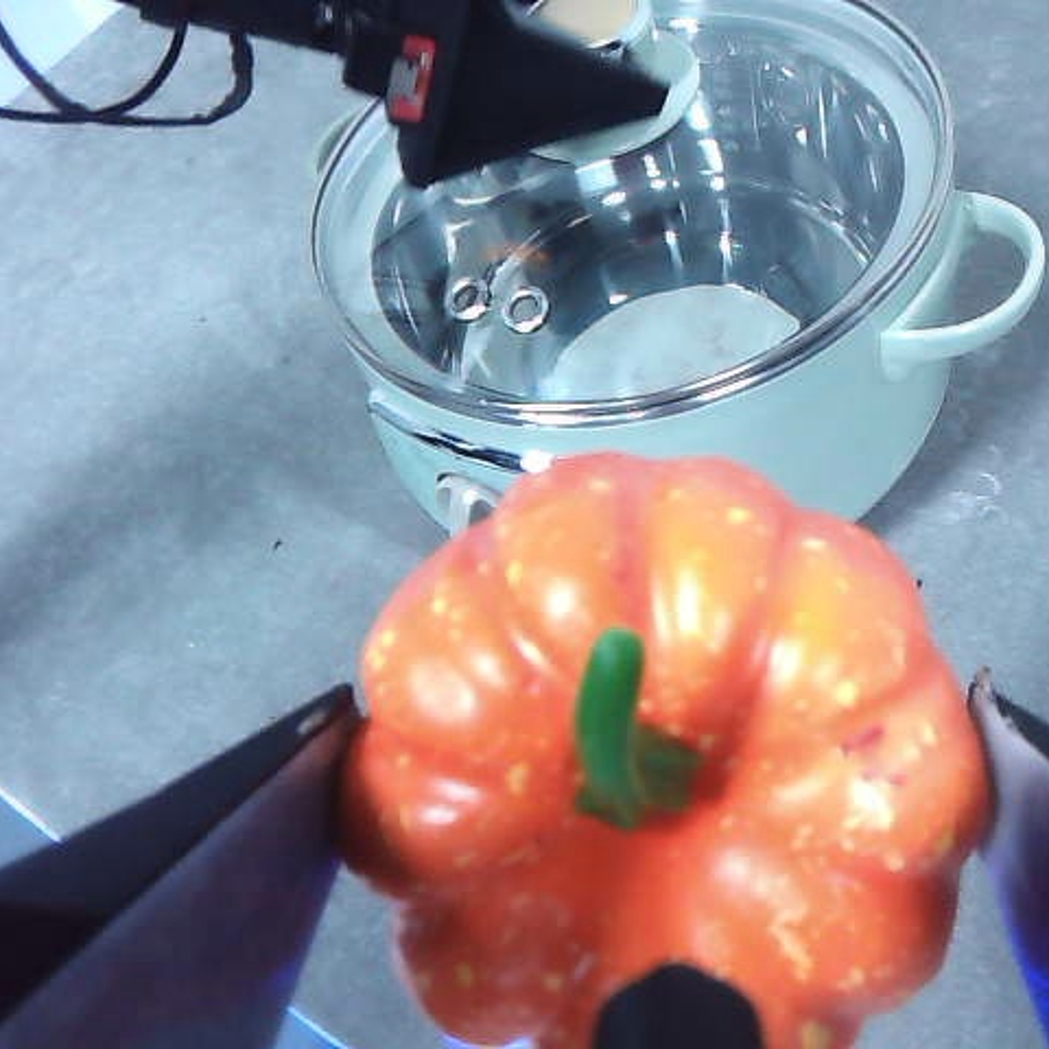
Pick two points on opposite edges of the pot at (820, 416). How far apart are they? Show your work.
Physical size: about 26.9 cm
Edges: (316, 272), (1043, 249)
Size in the image = sqrt((1043 - 316)^2 + (272 - 249)^2) = 727 px
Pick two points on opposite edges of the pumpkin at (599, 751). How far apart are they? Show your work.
Physical size: about 6.6 cm
Edges: (352, 751), (980, 751)
Size in the image = 980 - 352 = 628 px
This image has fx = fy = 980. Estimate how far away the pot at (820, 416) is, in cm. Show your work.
Depth = focal length * physical size / size in the image = 980 * 26.9 / 727 = 36.3 cm
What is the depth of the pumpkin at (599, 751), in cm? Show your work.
Depth = focal length * physical size / size in the image = 980 * 6.6 / 628 = 10.3 cm
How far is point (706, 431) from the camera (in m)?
0.317
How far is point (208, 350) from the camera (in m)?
0.563
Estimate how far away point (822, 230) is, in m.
0.460
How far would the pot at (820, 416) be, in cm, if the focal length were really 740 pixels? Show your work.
Depth = focal length * physical size / size in the image = 740 * 26.9 / 727 = 27.4 cm
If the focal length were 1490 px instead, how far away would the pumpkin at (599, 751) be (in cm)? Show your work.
Depth = focal length * physical size / size in the image = 1490 * 6.6 / 628 = 15.7 cm
